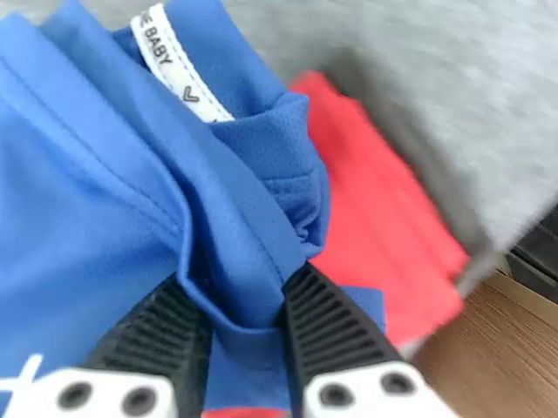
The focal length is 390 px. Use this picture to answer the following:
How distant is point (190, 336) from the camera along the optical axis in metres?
0.091

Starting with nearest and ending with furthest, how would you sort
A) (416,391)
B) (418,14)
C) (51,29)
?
1. (416,391)
2. (51,29)
3. (418,14)

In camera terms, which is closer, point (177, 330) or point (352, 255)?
point (177, 330)

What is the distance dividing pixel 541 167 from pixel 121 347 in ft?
0.821

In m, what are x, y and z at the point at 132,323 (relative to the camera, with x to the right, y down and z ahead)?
(-0.032, 0.027, 0.089)

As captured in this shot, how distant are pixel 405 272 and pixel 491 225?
60mm

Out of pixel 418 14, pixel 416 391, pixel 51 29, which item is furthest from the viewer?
pixel 418 14

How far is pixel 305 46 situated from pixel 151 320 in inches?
7.06

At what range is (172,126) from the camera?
3.90 inches

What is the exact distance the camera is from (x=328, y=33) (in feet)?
0.720

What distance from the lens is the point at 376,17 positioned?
0.218 meters

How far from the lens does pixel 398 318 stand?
241mm

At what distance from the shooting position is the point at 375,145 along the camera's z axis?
223 mm

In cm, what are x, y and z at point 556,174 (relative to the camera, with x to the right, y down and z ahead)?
(16.8, -1.7, 23.6)

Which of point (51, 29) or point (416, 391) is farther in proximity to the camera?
point (51, 29)

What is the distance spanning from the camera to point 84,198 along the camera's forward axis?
120 mm

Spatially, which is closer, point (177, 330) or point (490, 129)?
point (177, 330)

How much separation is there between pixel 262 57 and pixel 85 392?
192 mm

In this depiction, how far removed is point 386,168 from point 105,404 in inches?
7.49

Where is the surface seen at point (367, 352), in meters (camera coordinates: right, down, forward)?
(0.020, 0.032, 0.085)

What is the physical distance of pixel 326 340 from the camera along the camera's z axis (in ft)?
0.292

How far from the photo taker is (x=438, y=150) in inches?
9.18

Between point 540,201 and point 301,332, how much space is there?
0.215m
